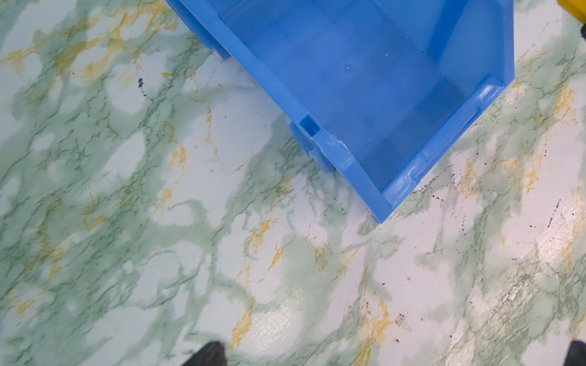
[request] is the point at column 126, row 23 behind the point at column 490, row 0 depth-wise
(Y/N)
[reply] Y
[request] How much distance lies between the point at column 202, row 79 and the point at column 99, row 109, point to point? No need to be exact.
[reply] around 9 cm
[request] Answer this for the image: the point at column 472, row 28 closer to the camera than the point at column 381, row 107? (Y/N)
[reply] Y
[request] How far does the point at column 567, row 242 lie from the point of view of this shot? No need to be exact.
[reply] around 27 cm
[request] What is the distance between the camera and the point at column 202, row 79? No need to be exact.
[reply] around 34 cm
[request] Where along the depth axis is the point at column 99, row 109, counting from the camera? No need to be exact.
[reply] around 34 cm
